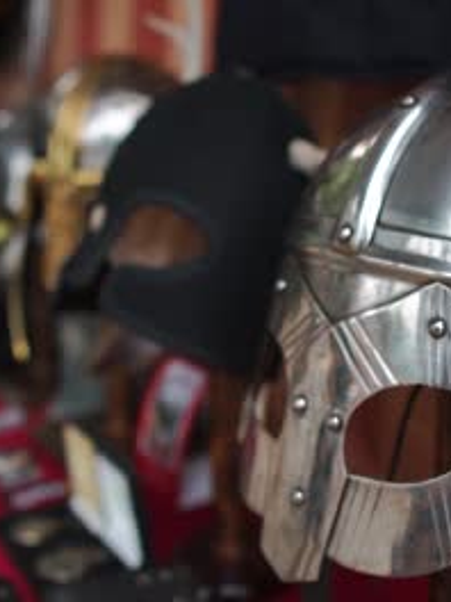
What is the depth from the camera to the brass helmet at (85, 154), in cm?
127.1
